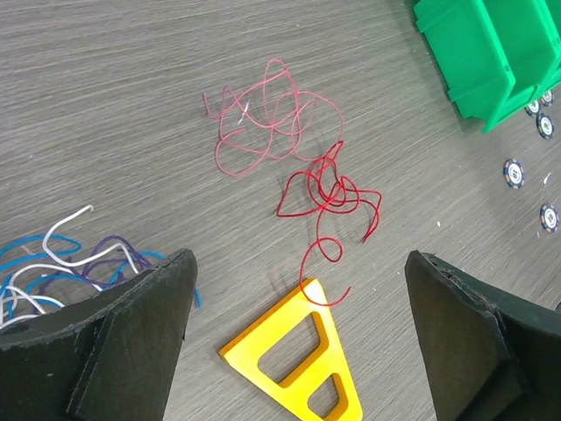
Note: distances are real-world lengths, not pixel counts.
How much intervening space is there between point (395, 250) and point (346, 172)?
95mm

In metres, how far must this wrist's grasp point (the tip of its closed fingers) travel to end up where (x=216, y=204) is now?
0.17

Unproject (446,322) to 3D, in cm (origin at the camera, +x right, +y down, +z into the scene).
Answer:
(4.7, 3.2, 10.3)

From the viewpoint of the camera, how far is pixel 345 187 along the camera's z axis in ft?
1.19

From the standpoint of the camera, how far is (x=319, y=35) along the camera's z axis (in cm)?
37.8

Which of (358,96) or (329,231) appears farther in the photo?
(358,96)

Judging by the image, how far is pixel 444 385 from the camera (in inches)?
4.14

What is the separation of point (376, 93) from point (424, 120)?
0.232 ft

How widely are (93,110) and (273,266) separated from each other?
179 millimetres

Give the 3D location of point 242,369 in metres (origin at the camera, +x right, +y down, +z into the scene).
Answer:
(-0.028, 0.118, 0.284)

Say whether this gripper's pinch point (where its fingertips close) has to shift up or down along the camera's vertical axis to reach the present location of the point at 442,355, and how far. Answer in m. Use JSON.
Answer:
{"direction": "down", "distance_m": 0.024}

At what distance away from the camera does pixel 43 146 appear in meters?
0.27

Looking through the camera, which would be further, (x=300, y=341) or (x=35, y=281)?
(x=300, y=341)

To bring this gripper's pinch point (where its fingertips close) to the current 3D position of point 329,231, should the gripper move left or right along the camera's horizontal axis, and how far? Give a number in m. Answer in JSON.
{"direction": "right", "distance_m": 0.035}

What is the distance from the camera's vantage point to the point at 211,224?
30.7cm

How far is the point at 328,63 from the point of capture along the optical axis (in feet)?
1.24

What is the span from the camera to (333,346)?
316mm

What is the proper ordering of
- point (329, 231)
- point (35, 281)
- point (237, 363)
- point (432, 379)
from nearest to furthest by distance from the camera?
point (432, 379)
point (35, 281)
point (237, 363)
point (329, 231)

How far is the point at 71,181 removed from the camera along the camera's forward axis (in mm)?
273

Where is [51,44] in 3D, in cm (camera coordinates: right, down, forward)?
(-16.1, -11.7, 28.0)

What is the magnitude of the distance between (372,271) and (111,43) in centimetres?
29.3

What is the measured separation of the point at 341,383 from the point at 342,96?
0.27 meters

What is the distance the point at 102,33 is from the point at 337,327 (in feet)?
1.00

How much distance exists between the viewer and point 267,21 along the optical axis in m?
0.36

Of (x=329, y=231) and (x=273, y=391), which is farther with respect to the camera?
(x=329, y=231)

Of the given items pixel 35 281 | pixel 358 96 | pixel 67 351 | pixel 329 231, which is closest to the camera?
pixel 67 351

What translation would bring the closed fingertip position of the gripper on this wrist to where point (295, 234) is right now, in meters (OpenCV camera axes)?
(0.004, 0.003, 0.186)
